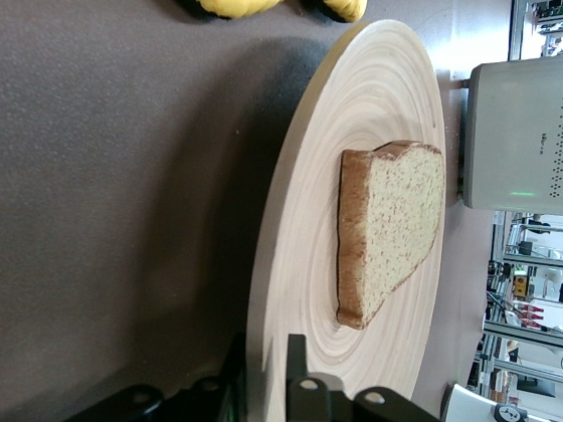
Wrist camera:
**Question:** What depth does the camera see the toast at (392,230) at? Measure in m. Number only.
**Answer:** 0.268

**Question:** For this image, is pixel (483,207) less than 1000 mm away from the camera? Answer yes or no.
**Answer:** yes

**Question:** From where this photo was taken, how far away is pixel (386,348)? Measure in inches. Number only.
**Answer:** 12.7

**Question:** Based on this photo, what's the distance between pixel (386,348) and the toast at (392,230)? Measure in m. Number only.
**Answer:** 0.118

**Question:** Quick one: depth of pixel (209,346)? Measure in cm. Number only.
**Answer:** 17.8

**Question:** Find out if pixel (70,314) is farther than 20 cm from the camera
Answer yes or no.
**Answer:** no

